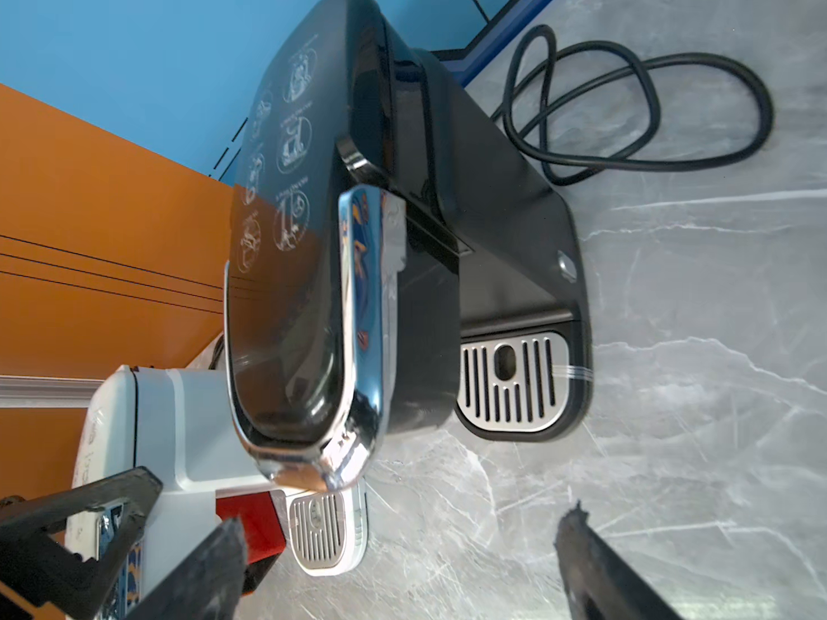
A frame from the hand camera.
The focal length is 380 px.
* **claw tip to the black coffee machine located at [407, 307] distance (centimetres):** 8
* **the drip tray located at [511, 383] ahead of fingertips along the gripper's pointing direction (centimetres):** 19
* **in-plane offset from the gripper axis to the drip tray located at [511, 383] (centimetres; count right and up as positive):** (9, -9)
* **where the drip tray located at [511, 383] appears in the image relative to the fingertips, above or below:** above
